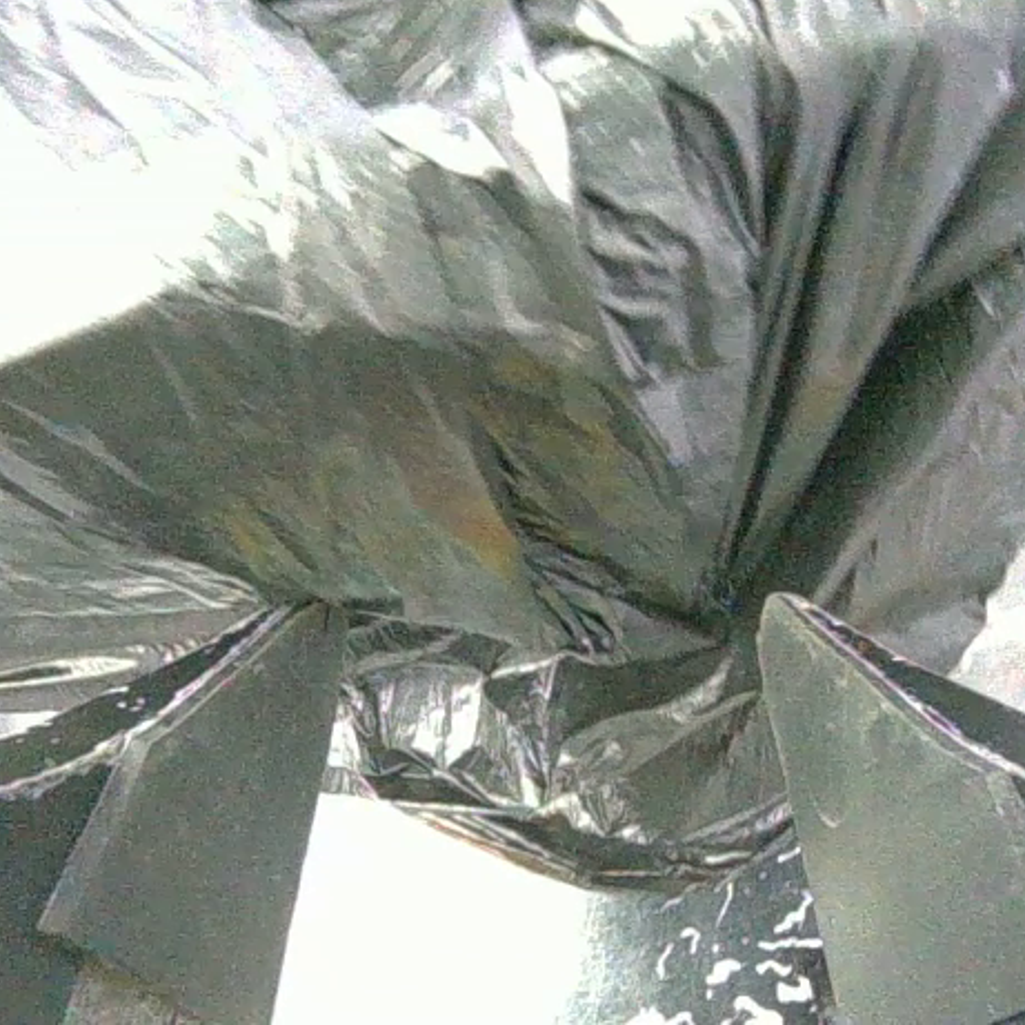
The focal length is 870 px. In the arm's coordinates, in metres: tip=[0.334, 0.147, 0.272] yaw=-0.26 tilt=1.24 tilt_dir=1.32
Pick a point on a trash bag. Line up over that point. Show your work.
Trash bag: at (525, 312)
Spot straight below the gripper: (541, 614)
Offset right in the picture ≈ 0.002 m
Offset up in the picture ≈ 0.013 m
Picture right, in the arm's axes = (cos(yaw), sin(yaw)) = (cos(-0.26), sin(-0.26)) = (0.966, -0.257)
Picture up, in the arm's axes = (-sin(yaw), cos(yaw)) = (0.257, 0.966)
Move = offset right × picture right + offset up × picture up = 0.002 × (0.966, -0.257) + 0.013 × (0.257, 0.966) = (0.005, 0.012) m
Goal = tip + move = (0.334, 0.147) + (0.005, 0.012) = (0.339, 0.159) m
Distance to move = √(0.005² + 0.012²) = 0.013 m
Lined up before moving (within 0.02 m)? 0.013 < 0.02, so yes
